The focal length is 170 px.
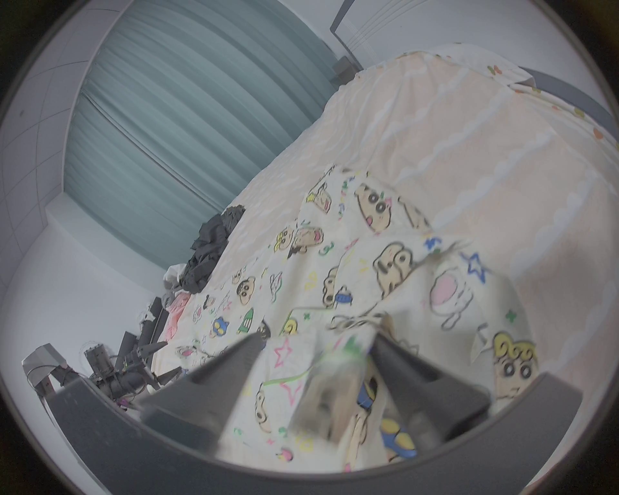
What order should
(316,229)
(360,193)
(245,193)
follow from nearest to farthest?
(360,193) → (316,229) → (245,193)

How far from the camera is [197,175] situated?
1347mm

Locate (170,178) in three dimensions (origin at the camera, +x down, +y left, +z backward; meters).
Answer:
(-0.694, 1.383, -1.283)

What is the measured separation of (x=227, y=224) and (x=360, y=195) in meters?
0.668

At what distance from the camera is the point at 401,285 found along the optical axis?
0.383 ft

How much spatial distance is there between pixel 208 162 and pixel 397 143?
164.7cm

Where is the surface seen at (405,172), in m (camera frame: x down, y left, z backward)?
(-0.094, -0.120, -0.181)

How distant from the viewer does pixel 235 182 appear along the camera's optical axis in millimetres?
1466

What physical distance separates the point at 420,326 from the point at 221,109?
1.682 m

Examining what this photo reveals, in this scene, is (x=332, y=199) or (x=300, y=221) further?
(x=300, y=221)

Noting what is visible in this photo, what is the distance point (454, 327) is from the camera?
85 mm

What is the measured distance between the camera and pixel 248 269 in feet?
1.081

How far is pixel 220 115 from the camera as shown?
1.041 meters

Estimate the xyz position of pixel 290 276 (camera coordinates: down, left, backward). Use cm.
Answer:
(3.6, 2.4, -20.7)

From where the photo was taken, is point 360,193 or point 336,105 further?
point 336,105

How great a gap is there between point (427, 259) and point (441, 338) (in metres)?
0.057

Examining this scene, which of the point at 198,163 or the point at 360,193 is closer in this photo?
the point at 360,193

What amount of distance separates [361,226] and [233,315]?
0.271m

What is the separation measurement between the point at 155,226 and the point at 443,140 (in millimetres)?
2474

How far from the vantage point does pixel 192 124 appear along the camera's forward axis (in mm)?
1032

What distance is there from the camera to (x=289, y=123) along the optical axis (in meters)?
1.193

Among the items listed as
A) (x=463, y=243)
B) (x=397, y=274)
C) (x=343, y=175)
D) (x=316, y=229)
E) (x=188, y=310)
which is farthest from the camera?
(x=188, y=310)

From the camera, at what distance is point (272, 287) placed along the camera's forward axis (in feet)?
0.779
